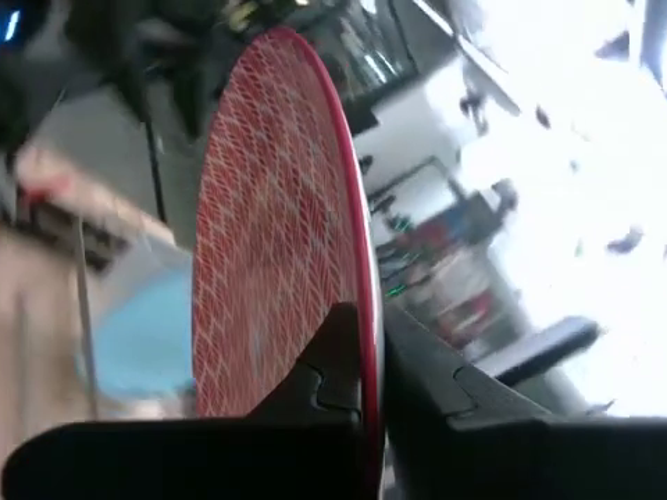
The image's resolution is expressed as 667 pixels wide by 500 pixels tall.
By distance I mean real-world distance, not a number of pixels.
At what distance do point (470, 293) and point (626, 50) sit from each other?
211.9cm

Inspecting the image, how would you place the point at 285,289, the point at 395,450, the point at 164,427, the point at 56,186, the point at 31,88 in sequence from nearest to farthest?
the point at 164,427
the point at 395,450
the point at 285,289
the point at 31,88
the point at 56,186

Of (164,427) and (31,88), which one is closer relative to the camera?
(164,427)

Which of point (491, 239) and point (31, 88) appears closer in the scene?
point (31, 88)

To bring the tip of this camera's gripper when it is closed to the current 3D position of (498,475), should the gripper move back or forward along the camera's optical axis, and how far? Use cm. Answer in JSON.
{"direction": "back", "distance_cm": 6.7}

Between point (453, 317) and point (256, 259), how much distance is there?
393.9cm

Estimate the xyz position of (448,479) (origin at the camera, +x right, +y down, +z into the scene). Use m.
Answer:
(0.014, 0.028, 0.055)

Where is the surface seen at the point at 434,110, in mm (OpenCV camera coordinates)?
(932, -1294, 4169)

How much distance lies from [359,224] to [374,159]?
4200 mm

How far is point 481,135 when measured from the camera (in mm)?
4051

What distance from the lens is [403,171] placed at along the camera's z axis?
13.587 ft

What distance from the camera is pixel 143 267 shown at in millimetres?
493

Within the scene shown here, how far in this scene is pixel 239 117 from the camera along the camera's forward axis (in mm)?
185

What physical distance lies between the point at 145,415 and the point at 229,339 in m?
0.434

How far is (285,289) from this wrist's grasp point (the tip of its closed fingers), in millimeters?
60

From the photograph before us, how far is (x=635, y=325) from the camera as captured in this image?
312.4 cm

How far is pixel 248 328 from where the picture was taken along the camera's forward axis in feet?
0.606

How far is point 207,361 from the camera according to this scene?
8.39 inches

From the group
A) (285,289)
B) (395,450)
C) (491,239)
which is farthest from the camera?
(491,239)

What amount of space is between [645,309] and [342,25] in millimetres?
3491

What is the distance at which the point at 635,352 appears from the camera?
3.114 m

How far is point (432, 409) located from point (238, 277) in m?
0.143

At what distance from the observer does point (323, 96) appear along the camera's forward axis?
0.384 ft

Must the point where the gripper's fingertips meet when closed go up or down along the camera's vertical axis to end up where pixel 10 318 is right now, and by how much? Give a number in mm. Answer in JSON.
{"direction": "down", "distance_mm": 54}

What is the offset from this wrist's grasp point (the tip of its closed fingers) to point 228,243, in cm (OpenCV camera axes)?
(-5.8, -2.0, 9.1)

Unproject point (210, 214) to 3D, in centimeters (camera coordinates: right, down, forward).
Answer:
(-5.8, -1.7, 21.3)

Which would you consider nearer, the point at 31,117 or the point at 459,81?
the point at 31,117
